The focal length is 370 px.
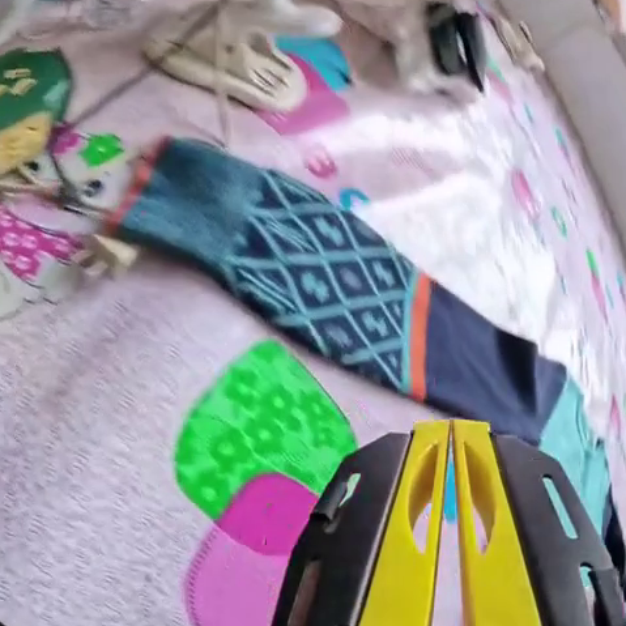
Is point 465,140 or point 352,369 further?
point 465,140

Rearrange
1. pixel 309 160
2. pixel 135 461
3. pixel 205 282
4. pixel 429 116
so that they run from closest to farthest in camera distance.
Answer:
pixel 135 461 → pixel 205 282 → pixel 309 160 → pixel 429 116

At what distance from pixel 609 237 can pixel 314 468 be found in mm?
1883

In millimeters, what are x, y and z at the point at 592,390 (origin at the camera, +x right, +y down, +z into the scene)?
(735, 168, 771)

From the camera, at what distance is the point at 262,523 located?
9.62 inches

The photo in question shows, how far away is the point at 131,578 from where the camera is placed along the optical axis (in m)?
0.18

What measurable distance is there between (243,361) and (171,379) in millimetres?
56

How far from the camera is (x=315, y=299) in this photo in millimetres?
334

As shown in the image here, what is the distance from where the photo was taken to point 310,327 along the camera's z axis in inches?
12.73

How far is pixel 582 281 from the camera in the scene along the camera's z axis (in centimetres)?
94.1

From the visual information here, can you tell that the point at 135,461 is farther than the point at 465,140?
No

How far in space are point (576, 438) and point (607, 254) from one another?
1097 millimetres

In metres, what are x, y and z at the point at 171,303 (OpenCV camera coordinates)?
(-0.102, -0.011, 0.269)

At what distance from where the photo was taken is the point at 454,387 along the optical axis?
0.41 m

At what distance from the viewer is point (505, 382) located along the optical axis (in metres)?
0.49

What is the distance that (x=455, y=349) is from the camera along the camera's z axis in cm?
43.6

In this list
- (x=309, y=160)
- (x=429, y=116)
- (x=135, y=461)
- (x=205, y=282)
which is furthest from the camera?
(x=429, y=116)

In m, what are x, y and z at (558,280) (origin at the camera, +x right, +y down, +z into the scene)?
(0.610, -0.121, 0.817)

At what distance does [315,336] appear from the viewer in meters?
0.32

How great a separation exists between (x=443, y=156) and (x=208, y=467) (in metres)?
0.56

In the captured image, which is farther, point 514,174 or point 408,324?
point 514,174

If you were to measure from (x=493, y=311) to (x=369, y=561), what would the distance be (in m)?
0.59

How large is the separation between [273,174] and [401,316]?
193 mm
